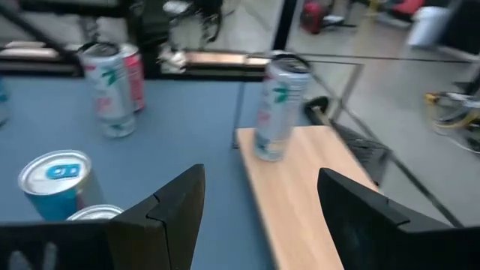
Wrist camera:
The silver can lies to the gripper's right.
